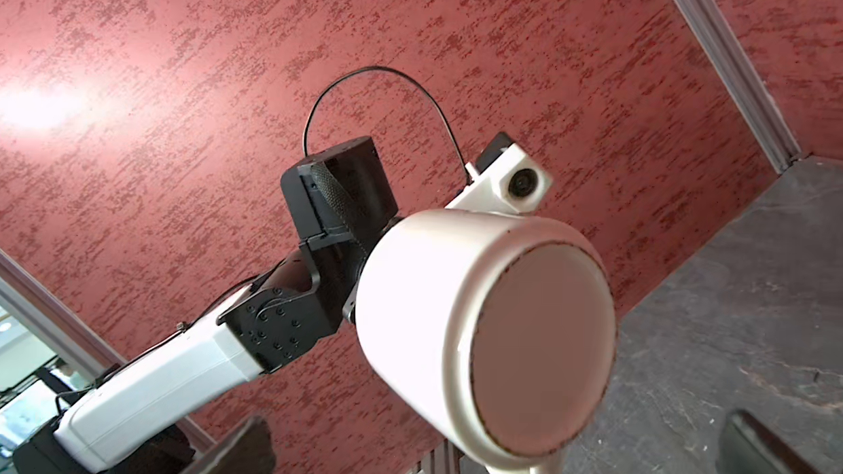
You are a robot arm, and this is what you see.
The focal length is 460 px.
distance gripper fingertips→the white mug at pixel x=494, y=352, in inches? Approximately 2.0 in.
